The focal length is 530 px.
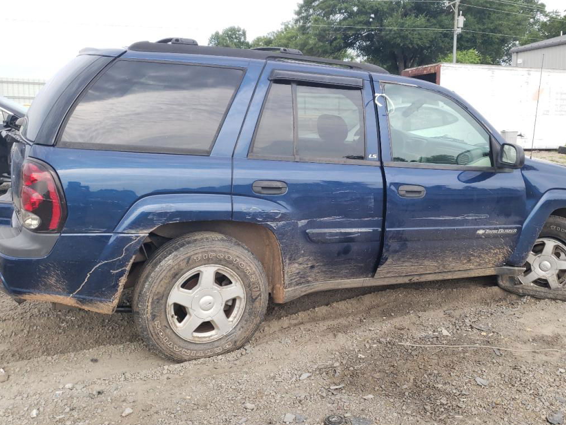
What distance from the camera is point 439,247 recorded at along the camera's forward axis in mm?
3796

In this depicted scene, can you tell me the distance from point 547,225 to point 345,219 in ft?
6.34

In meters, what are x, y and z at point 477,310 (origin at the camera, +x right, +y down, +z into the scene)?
(1.50, 0.75, 4.09)

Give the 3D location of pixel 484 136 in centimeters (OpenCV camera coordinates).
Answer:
(152, -57, 397)

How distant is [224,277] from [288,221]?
1.70ft

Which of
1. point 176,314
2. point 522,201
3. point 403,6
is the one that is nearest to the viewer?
point 176,314

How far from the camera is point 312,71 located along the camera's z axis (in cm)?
353

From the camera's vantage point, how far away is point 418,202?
142 inches

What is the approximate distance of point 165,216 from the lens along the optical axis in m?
3.03

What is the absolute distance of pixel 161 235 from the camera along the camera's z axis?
127 inches

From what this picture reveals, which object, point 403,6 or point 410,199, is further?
point 403,6

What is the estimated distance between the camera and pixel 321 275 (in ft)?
11.7

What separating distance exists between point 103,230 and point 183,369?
0.94m

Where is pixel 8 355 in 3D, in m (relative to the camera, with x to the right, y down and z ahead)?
(-1.68, 0.87, 3.35)

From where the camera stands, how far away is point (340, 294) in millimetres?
4359

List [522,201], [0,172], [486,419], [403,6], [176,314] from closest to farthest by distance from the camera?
[486,419] < [176,314] < [522,201] < [0,172] < [403,6]

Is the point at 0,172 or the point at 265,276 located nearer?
the point at 265,276

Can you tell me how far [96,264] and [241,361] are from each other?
1.04 m

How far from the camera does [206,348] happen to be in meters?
3.27

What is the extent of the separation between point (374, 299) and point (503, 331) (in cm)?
99

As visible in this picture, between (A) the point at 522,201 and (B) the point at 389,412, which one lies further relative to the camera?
(A) the point at 522,201

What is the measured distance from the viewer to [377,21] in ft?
140

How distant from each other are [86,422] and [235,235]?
1.34m
